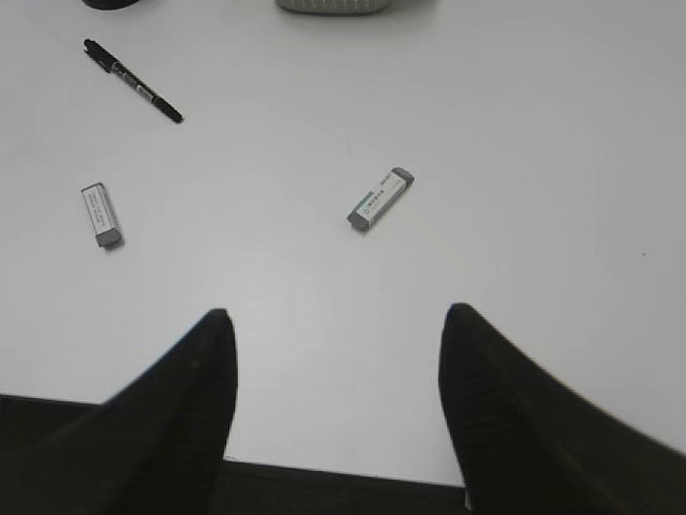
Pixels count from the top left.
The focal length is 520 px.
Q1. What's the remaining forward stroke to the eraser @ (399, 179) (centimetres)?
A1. 27

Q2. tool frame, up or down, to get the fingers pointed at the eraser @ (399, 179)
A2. down

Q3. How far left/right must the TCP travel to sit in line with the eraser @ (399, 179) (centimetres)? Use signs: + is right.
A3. +5

